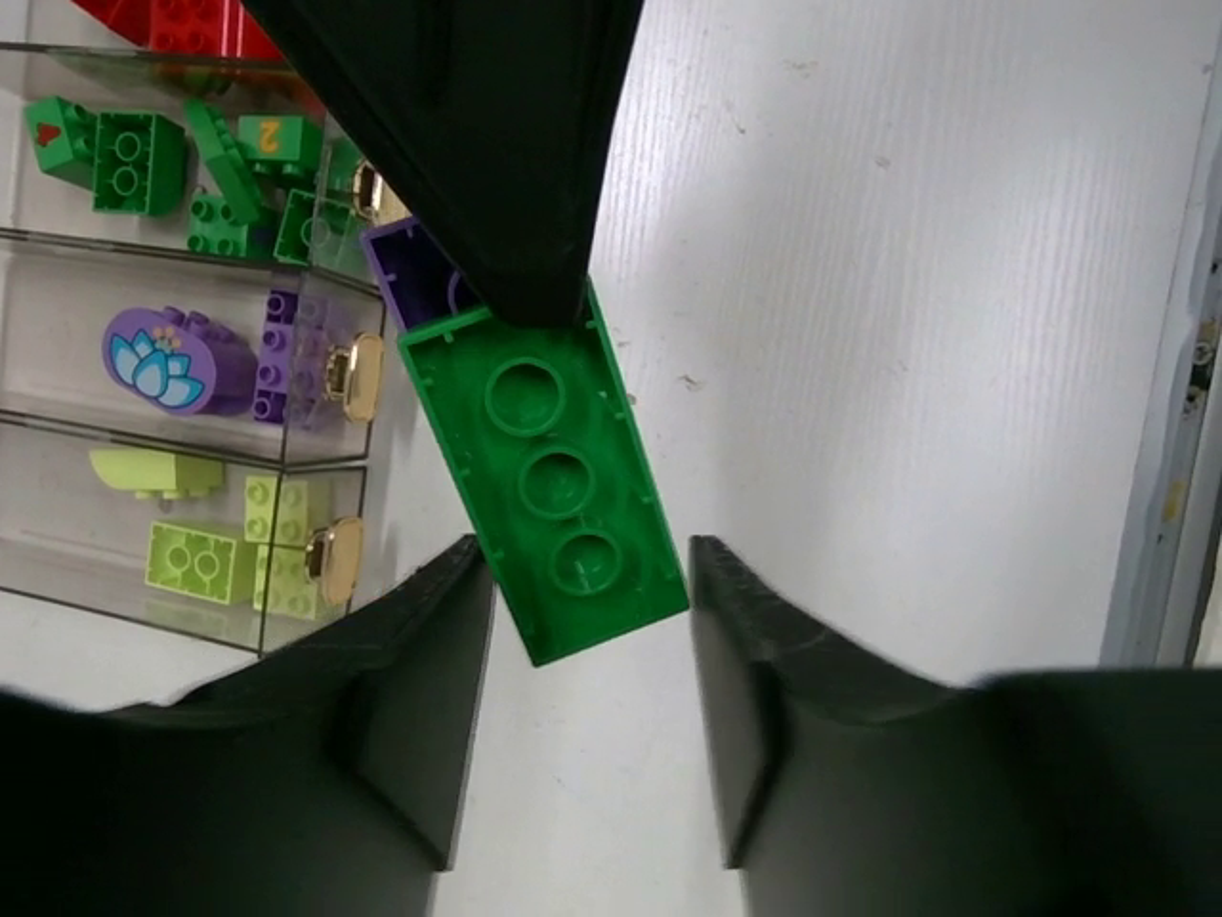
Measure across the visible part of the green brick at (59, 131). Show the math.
Physical size: about 3.6 cm
Endpoints: (57, 178), (61, 98)
Apparent size = sqrt((61 - 57)^2 + (178 - 98)^2) = 80 px
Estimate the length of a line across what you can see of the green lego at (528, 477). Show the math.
Physical size: about 3.1 cm
Endpoints: (465, 502), (639, 434)
Apparent size = sqrt((639 - 465)^2 + (502 - 434)^2) = 187 px
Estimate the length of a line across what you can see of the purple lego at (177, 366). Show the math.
Physical size: about 4.6 cm
Endpoints: (171, 411), (185, 314)
Apparent size = sqrt((185 - 171)^2 + (411 - 314)^2) = 98 px
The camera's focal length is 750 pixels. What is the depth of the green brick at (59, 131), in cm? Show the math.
Distance = focal length * physical size / apparent size = 750 * 3.6 / 80 = 33.8 cm
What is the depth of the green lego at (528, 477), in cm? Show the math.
Distance = focal length * physical size / apparent size = 750 * 3.1 / 187 = 12.4 cm
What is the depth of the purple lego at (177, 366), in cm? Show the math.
Distance = focal length * physical size / apparent size = 750 * 4.6 / 98 = 35.2 cm
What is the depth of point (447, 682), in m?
0.118
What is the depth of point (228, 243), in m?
0.345
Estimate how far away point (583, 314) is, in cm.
11.8
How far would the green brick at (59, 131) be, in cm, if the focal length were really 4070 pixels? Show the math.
Distance = focal length * physical size / apparent size = 4070 * 3.6 / 80 = 183.2 cm
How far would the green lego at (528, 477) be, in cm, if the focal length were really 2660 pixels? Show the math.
Distance = focal length * physical size / apparent size = 2660 * 3.1 / 187 = 44.1 cm
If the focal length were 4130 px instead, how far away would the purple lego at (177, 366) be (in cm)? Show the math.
Distance = focal length * physical size / apparent size = 4130 * 4.6 / 98 = 193.9 cm
